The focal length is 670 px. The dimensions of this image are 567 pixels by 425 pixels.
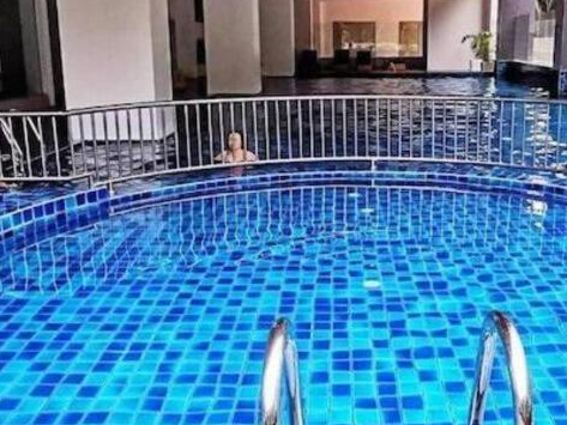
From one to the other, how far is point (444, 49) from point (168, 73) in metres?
17.5

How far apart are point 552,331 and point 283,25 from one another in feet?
60.0

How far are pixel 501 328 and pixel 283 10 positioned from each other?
19845mm

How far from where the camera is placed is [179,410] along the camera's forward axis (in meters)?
2.65

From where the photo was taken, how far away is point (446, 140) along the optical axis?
25.8 feet

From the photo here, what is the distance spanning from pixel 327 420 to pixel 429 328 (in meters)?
0.89

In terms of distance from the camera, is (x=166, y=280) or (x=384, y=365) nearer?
(x=384, y=365)

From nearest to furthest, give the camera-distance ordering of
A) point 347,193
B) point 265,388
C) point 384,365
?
point 265,388, point 384,365, point 347,193

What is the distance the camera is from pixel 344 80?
61.4 ft

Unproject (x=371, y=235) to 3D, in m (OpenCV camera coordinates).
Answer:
(0.61, 0.15, 4.59)

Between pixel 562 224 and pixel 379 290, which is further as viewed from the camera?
pixel 562 224

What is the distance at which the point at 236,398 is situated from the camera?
2696 millimetres

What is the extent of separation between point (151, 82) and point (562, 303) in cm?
532

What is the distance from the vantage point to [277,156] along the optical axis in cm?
673

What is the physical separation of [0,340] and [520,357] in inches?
107

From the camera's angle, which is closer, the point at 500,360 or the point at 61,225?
the point at 500,360

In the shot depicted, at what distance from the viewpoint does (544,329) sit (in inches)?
123

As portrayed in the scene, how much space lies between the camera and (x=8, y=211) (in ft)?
15.9

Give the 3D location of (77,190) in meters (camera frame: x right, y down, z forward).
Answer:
(-1.52, -0.17, 5.23)

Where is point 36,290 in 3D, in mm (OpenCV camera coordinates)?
(-1350, 422, 3929)

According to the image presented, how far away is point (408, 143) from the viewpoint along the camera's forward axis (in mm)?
7656

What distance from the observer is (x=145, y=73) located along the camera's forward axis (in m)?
7.42

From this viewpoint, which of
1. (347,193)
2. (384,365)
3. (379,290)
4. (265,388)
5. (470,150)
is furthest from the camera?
(470,150)
